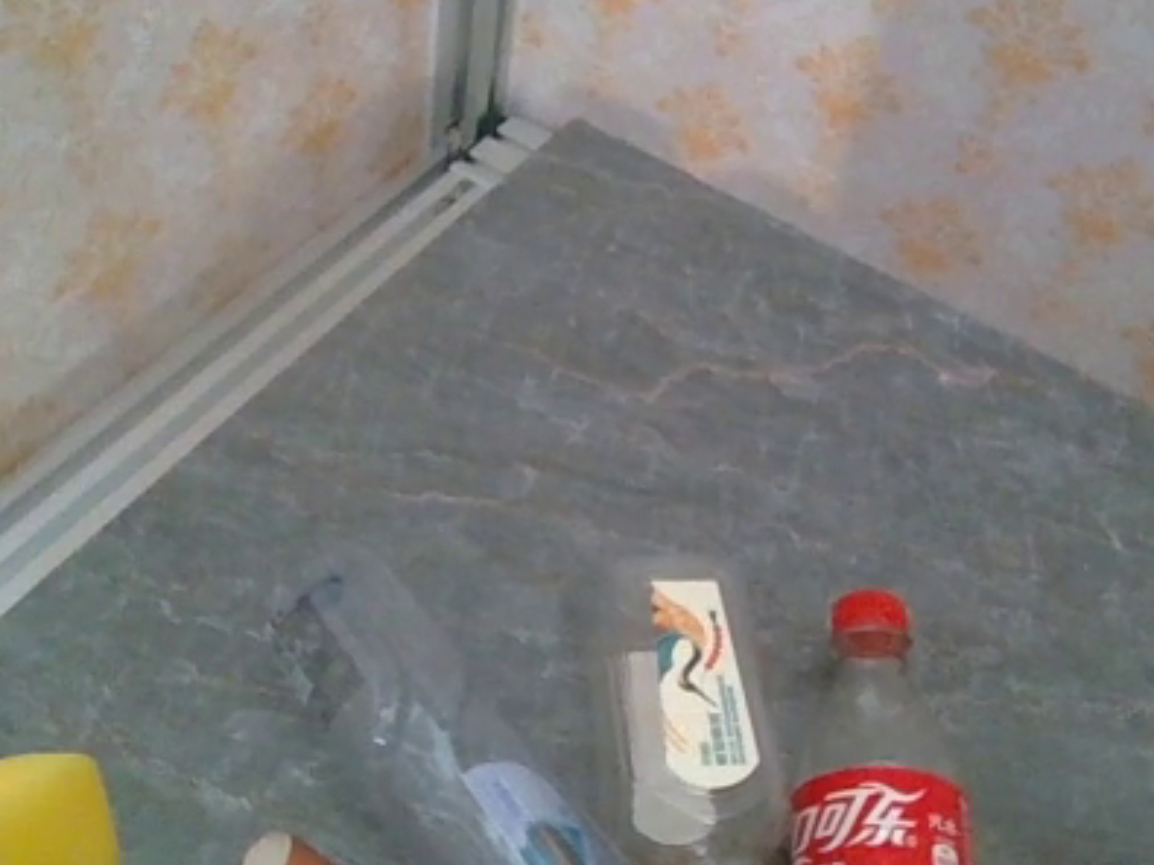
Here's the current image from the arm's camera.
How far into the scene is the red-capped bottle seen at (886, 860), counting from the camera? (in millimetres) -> 367 mm
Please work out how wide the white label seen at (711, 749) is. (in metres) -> 0.030 m
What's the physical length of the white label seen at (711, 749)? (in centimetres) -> 7.2 cm
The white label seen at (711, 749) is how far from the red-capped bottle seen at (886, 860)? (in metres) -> 0.065 m
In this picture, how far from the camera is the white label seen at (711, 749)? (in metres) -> 0.382 m
